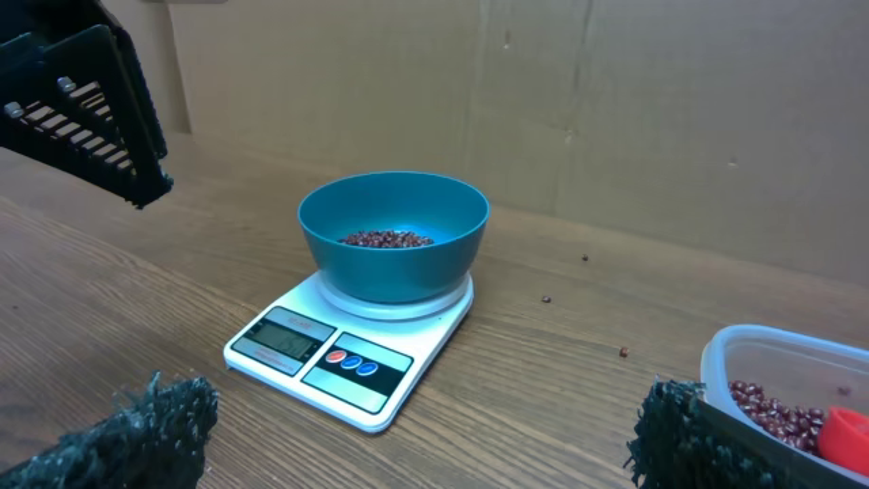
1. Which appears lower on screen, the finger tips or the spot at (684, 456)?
The spot at (684, 456)
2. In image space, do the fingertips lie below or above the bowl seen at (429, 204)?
Below
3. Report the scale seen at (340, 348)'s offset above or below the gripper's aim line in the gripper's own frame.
15.1 centimetres down
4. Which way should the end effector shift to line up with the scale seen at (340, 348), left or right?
Left
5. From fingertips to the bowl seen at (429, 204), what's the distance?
37.8 centimetres
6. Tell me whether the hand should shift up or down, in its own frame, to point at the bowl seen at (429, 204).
Down
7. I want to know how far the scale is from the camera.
35.0 centimetres
